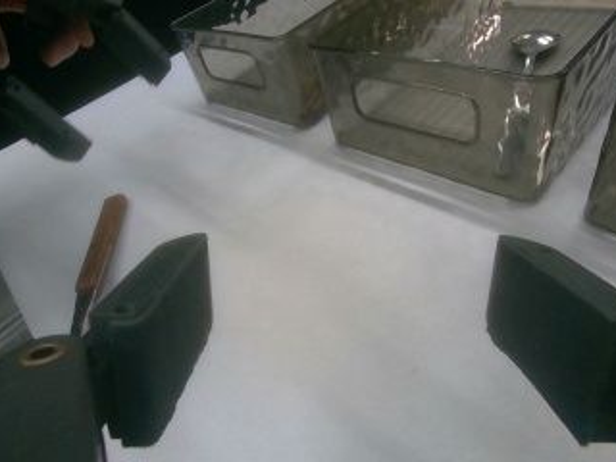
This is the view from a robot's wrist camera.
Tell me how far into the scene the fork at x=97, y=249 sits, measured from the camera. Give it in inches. It's 11.1 in away.
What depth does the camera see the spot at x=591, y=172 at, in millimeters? About 236 mm.
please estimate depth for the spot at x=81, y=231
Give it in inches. Approximately 12.6 in.
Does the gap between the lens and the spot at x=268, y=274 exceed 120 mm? yes
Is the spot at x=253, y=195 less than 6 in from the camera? no
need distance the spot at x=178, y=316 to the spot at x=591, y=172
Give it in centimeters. The distance is about 24.9 cm.
